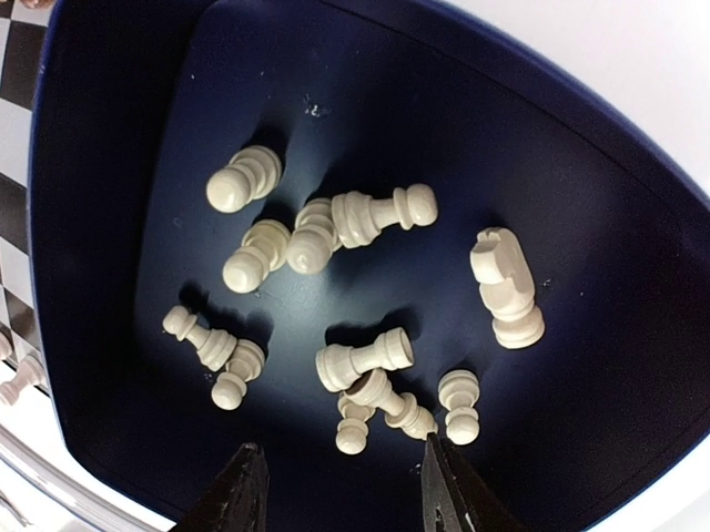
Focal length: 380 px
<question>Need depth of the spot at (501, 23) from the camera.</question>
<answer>0.085 m.</answer>
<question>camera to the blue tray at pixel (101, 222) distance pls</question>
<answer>0.098 m.</answer>
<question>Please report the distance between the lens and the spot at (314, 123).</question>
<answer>0.104 m.</answer>
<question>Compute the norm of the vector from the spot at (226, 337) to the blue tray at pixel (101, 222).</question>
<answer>0.062 m.</answer>
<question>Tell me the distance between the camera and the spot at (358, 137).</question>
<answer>0.105 m.</answer>
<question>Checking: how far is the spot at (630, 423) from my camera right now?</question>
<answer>0.095 m.</answer>
